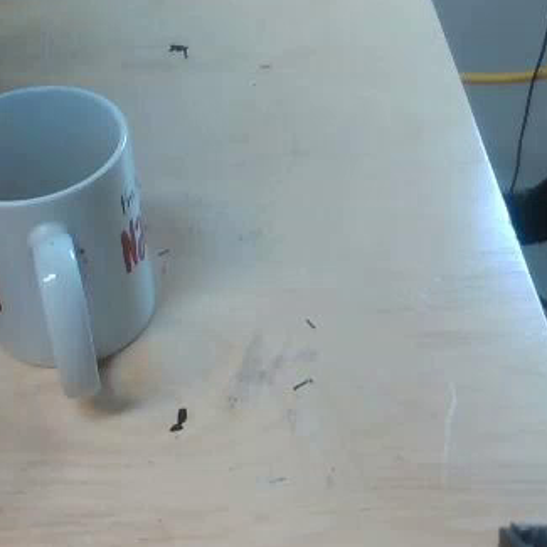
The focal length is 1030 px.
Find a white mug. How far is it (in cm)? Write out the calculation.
Location: (34, 165)
Edge pixels: (20, 89), (75, 396)
Span in pixels = √((75 − 20)² + (396 − 89)²) = 312 px
True span ≈ 13.8 cm
Depth = focal length × true span ÷ span in pixels = 1030 × 13.8 ÷ 312 = 45.6 cm
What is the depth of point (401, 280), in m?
0.481
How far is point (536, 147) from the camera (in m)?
1.257
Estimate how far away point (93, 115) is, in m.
0.443
